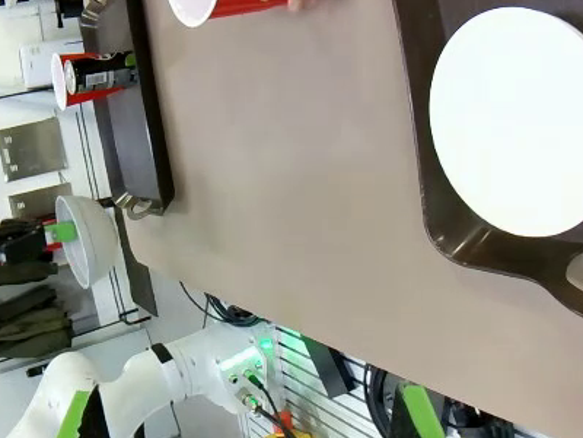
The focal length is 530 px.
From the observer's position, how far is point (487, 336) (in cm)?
35.7

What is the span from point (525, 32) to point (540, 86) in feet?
0.086

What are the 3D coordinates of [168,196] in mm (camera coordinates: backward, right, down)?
(-772, -182, -35)

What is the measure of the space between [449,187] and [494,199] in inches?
3.18

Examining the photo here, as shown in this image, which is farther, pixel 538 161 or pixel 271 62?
pixel 271 62

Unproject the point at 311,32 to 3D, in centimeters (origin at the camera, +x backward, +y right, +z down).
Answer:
(-44.1, 1.9, -16.1)

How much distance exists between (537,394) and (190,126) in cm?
52.3

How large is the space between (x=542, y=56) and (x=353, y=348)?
34.5 centimetres

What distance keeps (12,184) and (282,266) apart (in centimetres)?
412.2

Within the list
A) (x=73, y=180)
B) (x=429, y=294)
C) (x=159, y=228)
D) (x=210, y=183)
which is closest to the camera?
(x=429, y=294)

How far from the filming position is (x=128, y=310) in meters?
4.824

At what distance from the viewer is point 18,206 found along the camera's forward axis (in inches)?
158.39

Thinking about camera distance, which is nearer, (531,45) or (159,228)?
(531,45)

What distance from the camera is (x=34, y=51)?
387.7 centimetres

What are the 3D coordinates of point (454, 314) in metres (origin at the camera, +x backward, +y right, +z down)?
(-0.381, 0.123, 0.070)

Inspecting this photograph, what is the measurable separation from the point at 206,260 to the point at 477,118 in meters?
0.535

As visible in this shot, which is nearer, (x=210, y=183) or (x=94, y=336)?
(x=210, y=183)

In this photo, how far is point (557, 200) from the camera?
0.233m

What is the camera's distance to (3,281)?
4066 mm

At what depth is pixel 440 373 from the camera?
1.323ft

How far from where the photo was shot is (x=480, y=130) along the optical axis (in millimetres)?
263

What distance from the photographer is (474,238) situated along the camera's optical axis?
338 mm

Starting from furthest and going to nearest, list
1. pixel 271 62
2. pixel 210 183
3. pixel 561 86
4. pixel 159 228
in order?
pixel 159 228 > pixel 210 183 > pixel 271 62 > pixel 561 86
